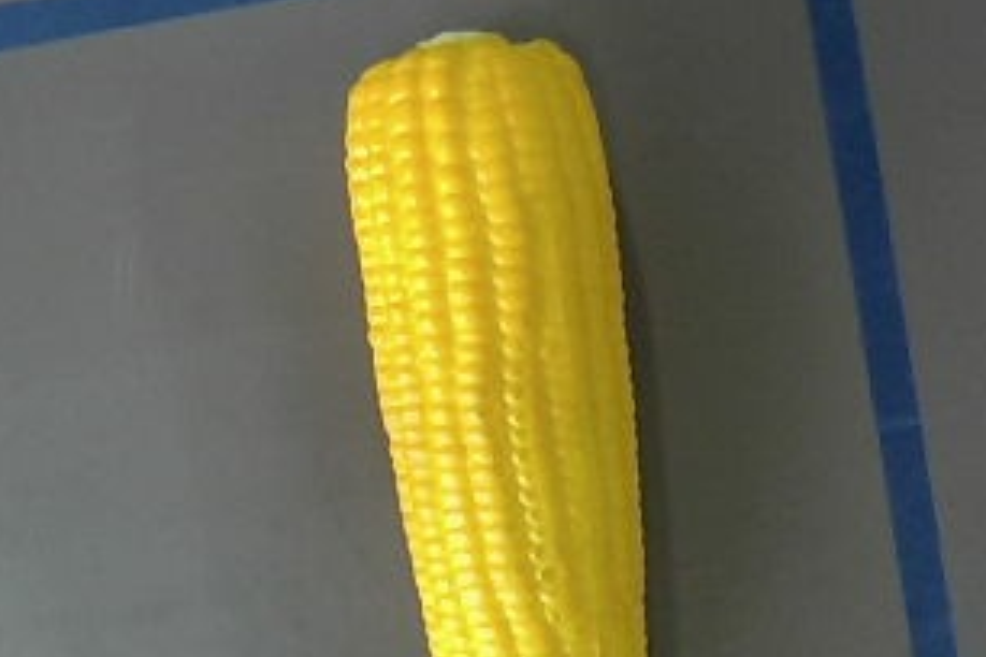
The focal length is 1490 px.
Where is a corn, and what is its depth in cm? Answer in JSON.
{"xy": [478, 188], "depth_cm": 27.2}
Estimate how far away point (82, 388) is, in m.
0.323
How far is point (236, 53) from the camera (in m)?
0.316
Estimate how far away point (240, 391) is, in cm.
32.3
